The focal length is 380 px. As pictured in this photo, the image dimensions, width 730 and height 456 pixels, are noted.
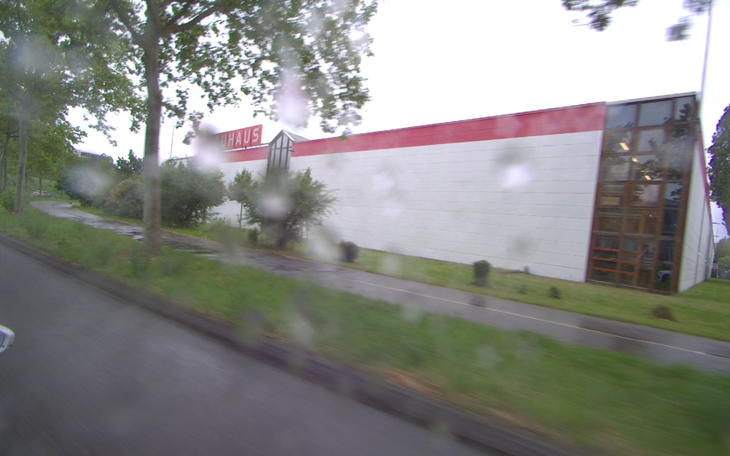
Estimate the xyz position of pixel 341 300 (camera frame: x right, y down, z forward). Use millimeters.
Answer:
(-525, 1230, 7741)

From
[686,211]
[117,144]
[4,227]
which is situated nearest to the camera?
[4,227]

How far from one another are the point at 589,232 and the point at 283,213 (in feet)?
49.9

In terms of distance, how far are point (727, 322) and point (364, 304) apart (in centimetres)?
1064

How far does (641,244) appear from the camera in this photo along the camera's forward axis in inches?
698

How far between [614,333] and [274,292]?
712 centimetres

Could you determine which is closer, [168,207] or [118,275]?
[118,275]

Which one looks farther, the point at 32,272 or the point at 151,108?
the point at 151,108

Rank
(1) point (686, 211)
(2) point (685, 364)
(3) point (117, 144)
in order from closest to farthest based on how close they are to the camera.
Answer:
(2) point (685, 364) → (1) point (686, 211) → (3) point (117, 144)

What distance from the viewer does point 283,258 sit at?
48.0 feet

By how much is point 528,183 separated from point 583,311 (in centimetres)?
1284

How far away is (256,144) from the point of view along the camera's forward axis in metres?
42.1

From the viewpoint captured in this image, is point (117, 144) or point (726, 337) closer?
point (726, 337)

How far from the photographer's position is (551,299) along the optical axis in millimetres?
11345

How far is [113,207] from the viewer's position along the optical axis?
29.4 metres

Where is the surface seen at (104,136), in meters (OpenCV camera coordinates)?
(-13.99, -5.20, 20.02)

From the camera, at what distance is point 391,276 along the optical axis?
12771 millimetres

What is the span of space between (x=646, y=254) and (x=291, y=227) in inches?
728

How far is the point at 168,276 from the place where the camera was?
7.71 metres

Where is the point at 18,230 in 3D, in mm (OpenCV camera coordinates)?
(-12391, -264, 13368)

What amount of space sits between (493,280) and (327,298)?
27.6ft

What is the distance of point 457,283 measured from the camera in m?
12.9

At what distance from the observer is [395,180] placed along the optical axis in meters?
27.8
